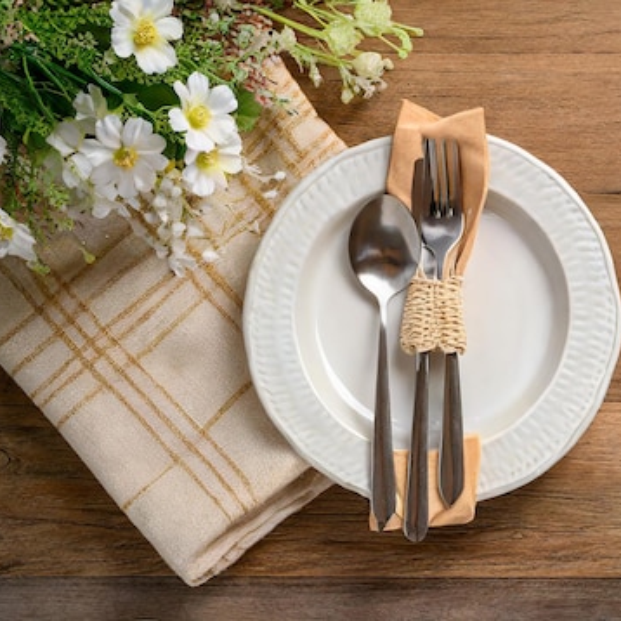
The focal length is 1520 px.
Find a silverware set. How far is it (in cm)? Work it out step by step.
Location: (387, 278)
Edge pixels: (411, 538), (425, 139)
Size in the image = √((425 - 411)² + (538 - 139)²) = 399 px
Actual size ≈ 24.2 cm
Depth = focal length · actual size / size in the image = 1520 · 24.2 / 399 = 92.2 cm
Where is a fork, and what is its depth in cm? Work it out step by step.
Location: (443, 243)
Edge pixels: (443, 143), (450, 503)
Size in the image = √((450 - 443)² + (503 - 143)²) = 360 px
Actual size ≈ 21.9 cm
Depth = focal length · actual size / size in the image = 1520 · 21.9 / 360 = 92.5 cm
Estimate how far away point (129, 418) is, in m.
0.93
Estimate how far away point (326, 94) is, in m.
0.98
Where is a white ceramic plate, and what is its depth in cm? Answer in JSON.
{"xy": [503, 321], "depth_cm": 94.4}
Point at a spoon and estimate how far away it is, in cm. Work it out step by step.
Location: (384, 281)
Edge pixels: (384, 195), (384, 528)
Size in the image = 528 - 195 = 333 px
Actual size ≈ 20.2 cm
Depth = focal length · actual size / size in the image = 1520 · 20.2 / 333 = 92.2 cm
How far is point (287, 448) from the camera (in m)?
0.93
